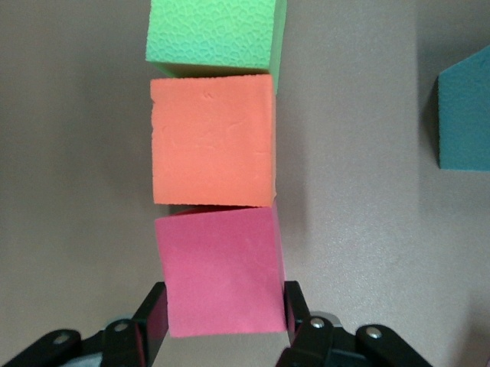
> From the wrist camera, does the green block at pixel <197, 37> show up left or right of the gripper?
left
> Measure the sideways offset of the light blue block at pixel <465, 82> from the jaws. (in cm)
12.4 to the right
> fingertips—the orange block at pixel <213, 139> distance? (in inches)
3.3
